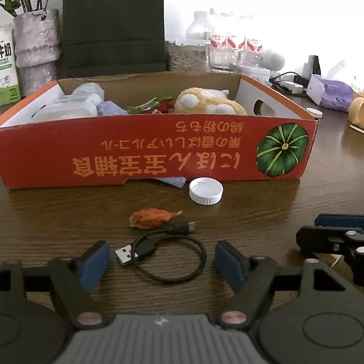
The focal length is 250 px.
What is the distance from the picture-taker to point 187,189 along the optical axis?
0.234 meters

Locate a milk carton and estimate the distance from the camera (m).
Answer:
[4,64], 0.479 m

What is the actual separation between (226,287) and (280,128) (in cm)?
15.1

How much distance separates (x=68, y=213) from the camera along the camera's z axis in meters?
0.199

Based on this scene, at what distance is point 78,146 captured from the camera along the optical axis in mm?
200

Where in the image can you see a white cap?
[206,190]

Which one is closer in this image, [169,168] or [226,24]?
[169,168]

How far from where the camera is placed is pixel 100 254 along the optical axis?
5.00 inches

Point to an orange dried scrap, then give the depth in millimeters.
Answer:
(151, 218), 184 millimeters

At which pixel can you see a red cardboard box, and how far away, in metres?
[151,160], 0.219 metres

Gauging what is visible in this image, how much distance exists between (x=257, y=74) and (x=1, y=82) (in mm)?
714

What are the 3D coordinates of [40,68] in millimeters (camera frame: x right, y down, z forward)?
(-363, -300, 511)

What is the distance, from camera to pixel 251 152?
228 millimetres

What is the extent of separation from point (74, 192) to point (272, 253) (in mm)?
185

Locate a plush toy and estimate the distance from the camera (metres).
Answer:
(210, 103), 0.307 metres

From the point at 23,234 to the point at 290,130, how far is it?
0.261 metres

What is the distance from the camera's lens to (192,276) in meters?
0.154

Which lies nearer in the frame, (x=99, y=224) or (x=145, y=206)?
(x=99, y=224)

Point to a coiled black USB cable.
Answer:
[168, 257]

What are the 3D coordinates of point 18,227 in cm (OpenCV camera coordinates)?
(-14.2, 4.0, 17.8)

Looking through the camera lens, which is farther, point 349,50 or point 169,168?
point 349,50

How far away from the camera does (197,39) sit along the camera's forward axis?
0.635 meters

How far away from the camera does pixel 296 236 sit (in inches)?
6.74
